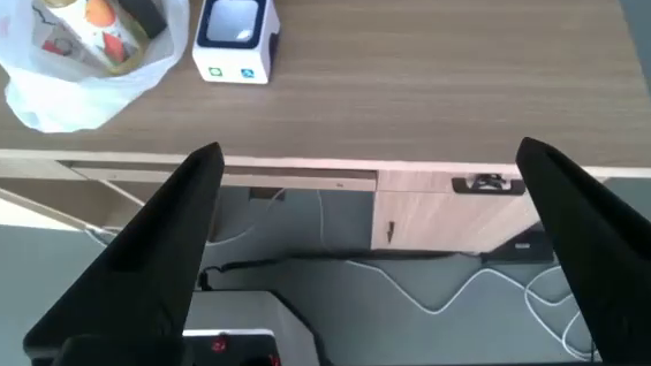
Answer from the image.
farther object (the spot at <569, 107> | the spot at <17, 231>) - The spot at <17, 231>
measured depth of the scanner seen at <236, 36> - 490 mm
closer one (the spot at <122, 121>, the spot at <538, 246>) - The spot at <122, 121>
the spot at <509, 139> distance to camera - 465 mm
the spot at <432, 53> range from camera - 525 mm
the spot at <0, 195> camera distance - 889 mm
